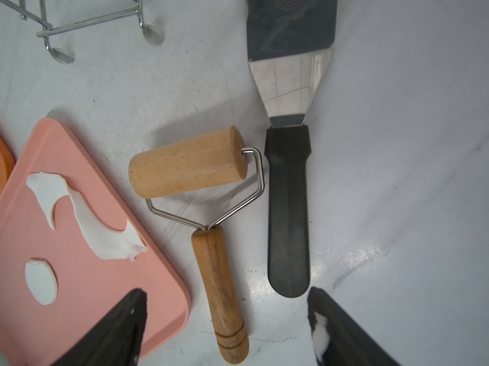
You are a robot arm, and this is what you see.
The remaining forward travel before the fingers are even with the dough roller seen at (188, 162) is 8 cm.
To line the gripper up with the dough roller seen at (188, 162), it needs to move 3 cm to the left.
Relative to where the jaws point in the wrist view, the dough roller seen at (188, 162) is 3 cm up.
